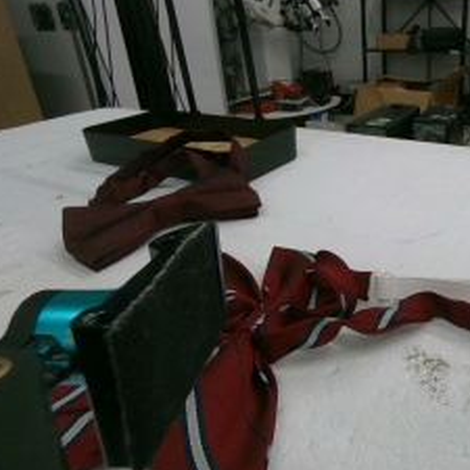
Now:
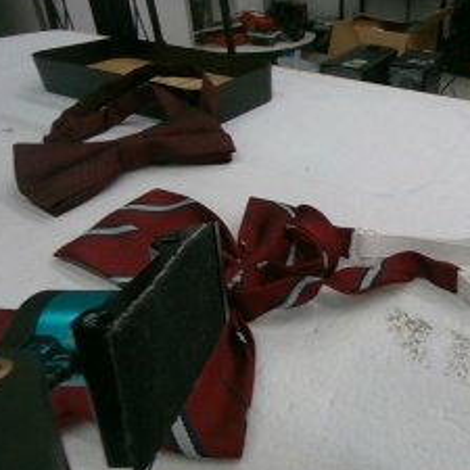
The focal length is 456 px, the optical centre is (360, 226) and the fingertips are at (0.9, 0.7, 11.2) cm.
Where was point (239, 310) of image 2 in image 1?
[261, 351]
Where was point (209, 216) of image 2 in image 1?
[236, 266]
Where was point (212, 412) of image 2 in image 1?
[233, 448]
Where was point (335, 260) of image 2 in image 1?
[353, 302]
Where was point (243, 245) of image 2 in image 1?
[266, 291]
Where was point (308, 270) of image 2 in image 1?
[327, 312]
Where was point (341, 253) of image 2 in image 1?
[359, 296]
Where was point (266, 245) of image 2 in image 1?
[288, 290]
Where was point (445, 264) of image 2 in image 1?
[462, 302]
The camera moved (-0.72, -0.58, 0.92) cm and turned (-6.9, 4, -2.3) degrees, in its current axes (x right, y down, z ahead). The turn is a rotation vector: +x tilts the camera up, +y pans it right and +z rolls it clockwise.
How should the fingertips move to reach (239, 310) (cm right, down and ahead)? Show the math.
Match in image 1: (261, 351)
Lens distortion: small
With the camera's turn undone = (261, 351) rotated by (6.9, -4, 2.3) degrees = (226, 291)
Parallax in y = 291 − 310 = -19 px
Pixels from centre = 291 − 226 = 65 px
Depth = (focal length × move down − pixels from centre × move ahead) / parallax = (456 × (-0.58) − 65 × 0.92) / (-19) = (-264.48 − 59.8) / (-19) = -324.28 / (-19) = 17.1 cm
Right of the camera = (x − centre x) × depth / focal length = (239 − 360) × 17.1 / 456 = -4.5 cm
Down from the camera = (y − centre y) × depth / focal length = (310 − 226) × 17.1 / 456 = 3.2 cm
From the fingertips = (right, down, depth) − fingertips = (-4.5, 3.2, 17.1) − (0.9, 0.7, 11.2) = (-5.4, 2.5, 5.9) cm
If I closed now, would that point be between the fingertips? no
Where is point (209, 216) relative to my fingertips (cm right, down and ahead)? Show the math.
Match in image 1: (236, 266)
Lens distortion: small, but the point shifts too little to triangulate reliably
Depth ≈ 22.3 cm
Right of the camera = (x − centre x) × depth / focal length = (209 − 360) × 22.3 / 456 = -7.4 cm
Down from the camera = (y − centre y) × depth / focal length = (216 − 226) × 22.3 / 456 = -0.5 cm
From the fingertips = (right, down, depth) − fingertips = (-7.4, -0.5, 22.3) − (0.9, 0.7, 11.2) = (-8.3, -1.2, 11.1) cm
If I closed now, would that point be between the fingertips? no
